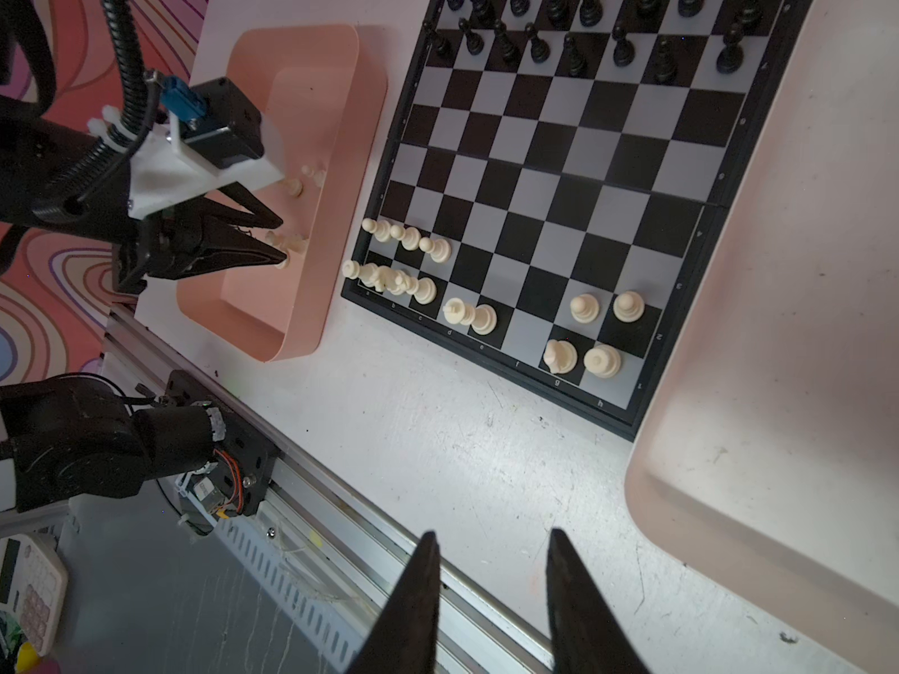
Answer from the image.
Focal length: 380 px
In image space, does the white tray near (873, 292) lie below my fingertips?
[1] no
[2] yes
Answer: 1
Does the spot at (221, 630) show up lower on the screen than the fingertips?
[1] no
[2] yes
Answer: 2
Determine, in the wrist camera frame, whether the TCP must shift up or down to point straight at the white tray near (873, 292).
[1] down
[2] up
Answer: 2
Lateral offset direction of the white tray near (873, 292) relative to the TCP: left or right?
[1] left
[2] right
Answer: 2
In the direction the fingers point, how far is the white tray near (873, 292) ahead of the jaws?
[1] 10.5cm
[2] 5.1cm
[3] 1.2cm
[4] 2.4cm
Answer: 1
